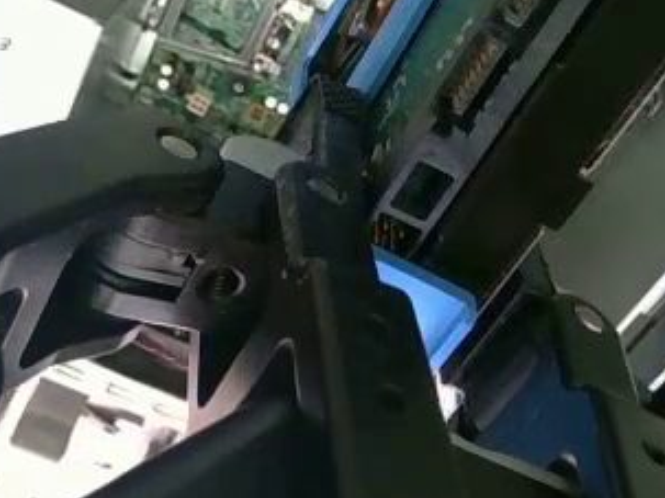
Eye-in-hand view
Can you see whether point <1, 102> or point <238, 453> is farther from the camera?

point <1, 102>

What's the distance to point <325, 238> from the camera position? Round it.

10cm

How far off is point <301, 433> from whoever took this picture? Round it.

8cm

